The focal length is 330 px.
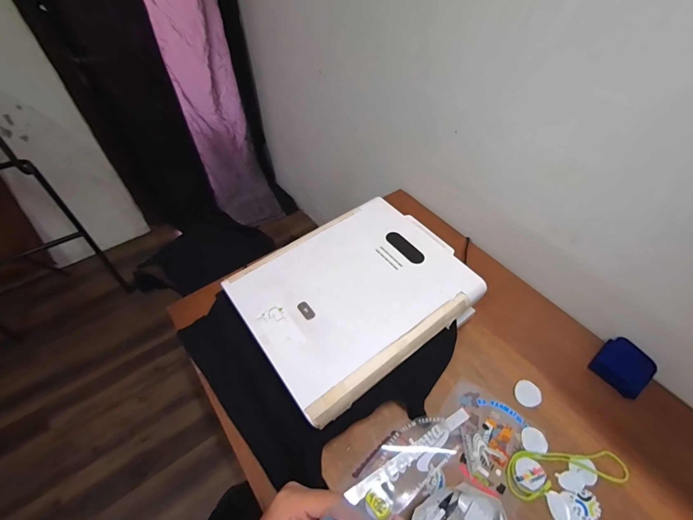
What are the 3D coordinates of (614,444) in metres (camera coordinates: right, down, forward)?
(0.588, 0.405, 0.724)

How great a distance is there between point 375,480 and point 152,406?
1.264 metres

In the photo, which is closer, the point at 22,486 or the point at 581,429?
the point at 581,429

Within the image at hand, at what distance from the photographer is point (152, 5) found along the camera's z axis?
5.268ft

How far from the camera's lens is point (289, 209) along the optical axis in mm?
2458

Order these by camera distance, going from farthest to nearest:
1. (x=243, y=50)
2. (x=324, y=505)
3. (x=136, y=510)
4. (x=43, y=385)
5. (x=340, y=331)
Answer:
(x=243, y=50) > (x=43, y=385) > (x=136, y=510) > (x=340, y=331) > (x=324, y=505)

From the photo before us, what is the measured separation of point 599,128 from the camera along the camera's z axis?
954 mm

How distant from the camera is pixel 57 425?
1408 mm

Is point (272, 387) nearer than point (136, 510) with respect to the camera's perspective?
Yes

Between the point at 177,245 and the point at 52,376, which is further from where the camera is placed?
the point at 52,376

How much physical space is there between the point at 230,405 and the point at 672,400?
1.011 meters

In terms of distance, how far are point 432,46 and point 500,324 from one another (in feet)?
4.954

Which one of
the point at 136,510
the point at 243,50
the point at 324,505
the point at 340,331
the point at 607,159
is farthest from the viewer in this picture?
the point at 243,50

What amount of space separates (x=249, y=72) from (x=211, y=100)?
330mm

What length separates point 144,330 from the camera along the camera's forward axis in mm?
1683

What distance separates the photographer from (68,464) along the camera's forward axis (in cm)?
134.0

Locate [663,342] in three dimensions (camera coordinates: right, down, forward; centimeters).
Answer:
(74.8, 19.4, 77.8)

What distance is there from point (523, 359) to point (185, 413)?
1.407 meters

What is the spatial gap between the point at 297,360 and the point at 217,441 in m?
1.015

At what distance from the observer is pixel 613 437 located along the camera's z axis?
0.731 metres

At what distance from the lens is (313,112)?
2118 mm

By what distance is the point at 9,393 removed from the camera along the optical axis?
149.7 cm

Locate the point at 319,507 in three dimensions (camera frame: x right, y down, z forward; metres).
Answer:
(-0.022, 0.198, 0.263)
